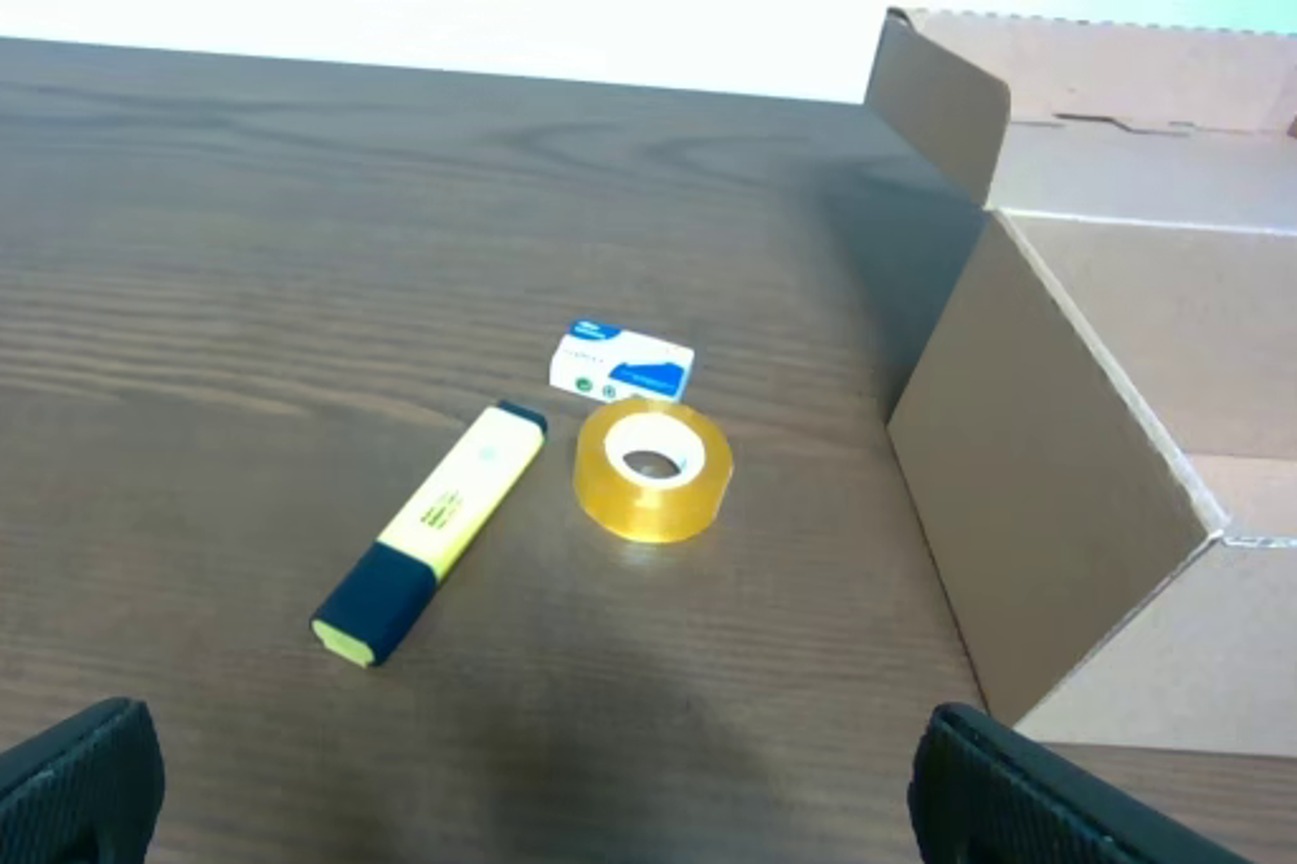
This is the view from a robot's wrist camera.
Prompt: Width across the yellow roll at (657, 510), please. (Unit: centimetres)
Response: The yellow roll at (657, 510) is roughly 5.4 centimetres across.

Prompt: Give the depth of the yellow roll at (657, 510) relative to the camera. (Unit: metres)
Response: Relative to the camera, the yellow roll at (657, 510) sits at a depth of 0.281 metres.

